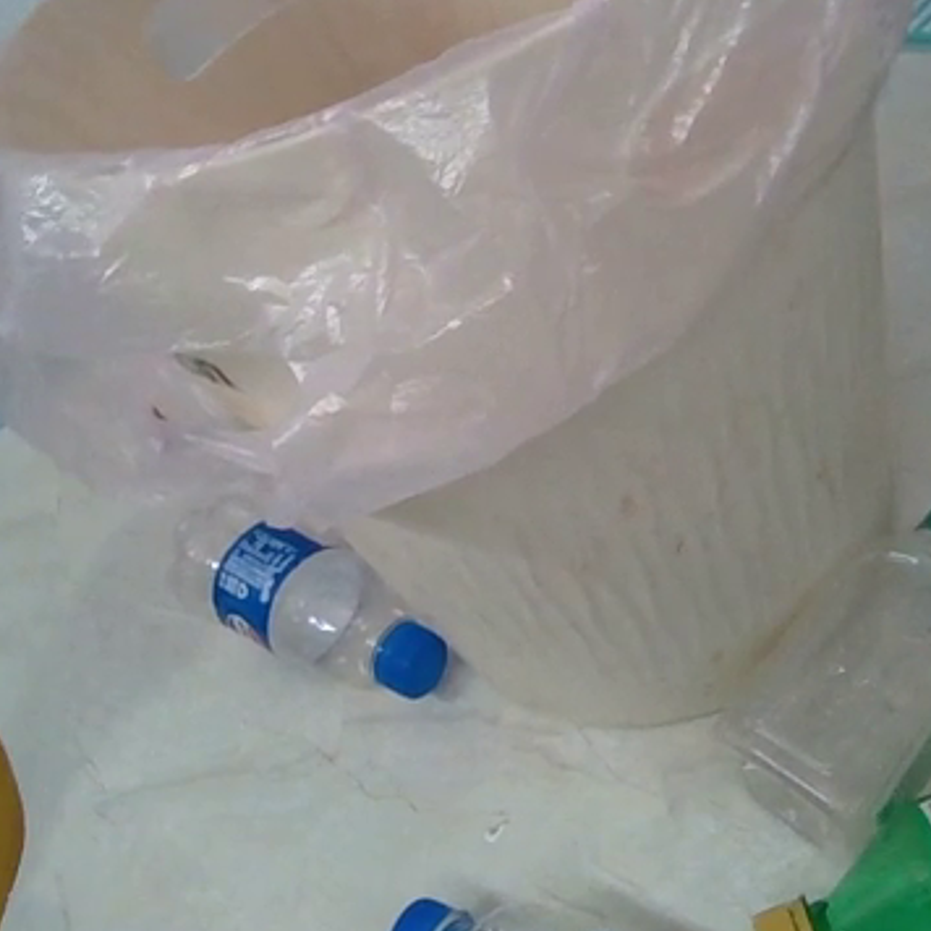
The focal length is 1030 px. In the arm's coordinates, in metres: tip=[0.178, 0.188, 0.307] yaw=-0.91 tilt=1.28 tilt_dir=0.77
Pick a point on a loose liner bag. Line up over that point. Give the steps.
Loose liner bag: at (469, 265)
Going straight down, the gripper lands: below the picture
Offset right in the picture ≈ -0.017 m
Offset up in the picture ≈ 0.116 m
Picture right, in the arm's axes = (cos(yaw), sin(yaw)) = (cos(-0.91), sin(-0.91)) = (0.614, -0.790)
Picture up, in the arm's axes = (-sin(yaw), cos(yaw)) = (0.790, 0.614)
Move = offset right · picture right + offset up · picture up = -0.017 · (0.614, -0.790) + 0.116 · (0.790, 0.614) = (0.081, 0.085) m
New position = tip + move = (0.178, 0.188) + (0.081, 0.085) = (0.259, 0.273) m
Length of the move = √(0.081² + 0.085²) = 0.117 m
Lined up already (within 0.02 m)? 0.117 ≥ 0.02, so no
